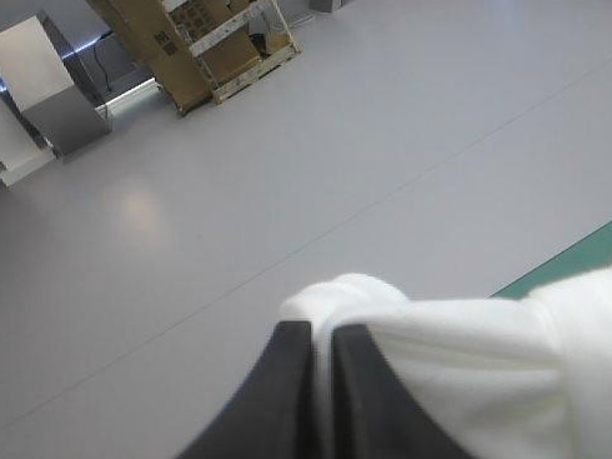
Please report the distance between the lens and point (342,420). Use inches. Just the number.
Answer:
3.7
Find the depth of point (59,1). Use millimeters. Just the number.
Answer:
4979
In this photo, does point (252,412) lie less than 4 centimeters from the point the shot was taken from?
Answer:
Nope
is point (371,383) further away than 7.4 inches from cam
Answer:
Nope
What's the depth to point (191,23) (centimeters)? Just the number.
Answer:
435.0
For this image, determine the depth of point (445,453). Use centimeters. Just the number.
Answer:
7.4
